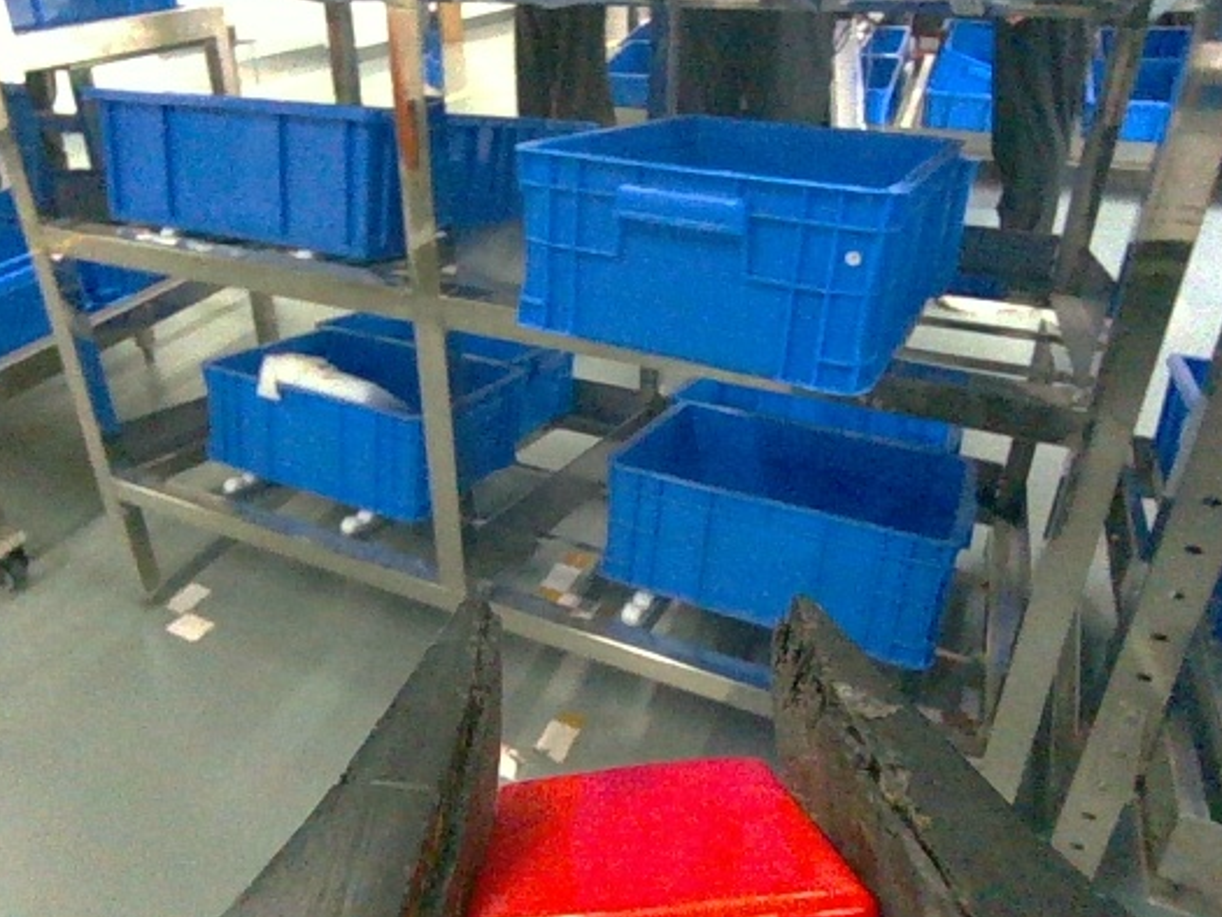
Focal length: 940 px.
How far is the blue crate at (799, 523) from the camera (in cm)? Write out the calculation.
True size ~ 41.1 cm
Endpoints: (611, 468), (953, 568)
Size in pixels = sqrt((953 - 611)**2 + (568 - 468)**2) = 356 px
Depth = focal length * true size / size in pixels = 940 * 41.1 / 356 = 108.5 cm
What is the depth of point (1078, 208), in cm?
129.6
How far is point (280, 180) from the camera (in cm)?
113.6
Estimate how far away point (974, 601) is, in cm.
135.9
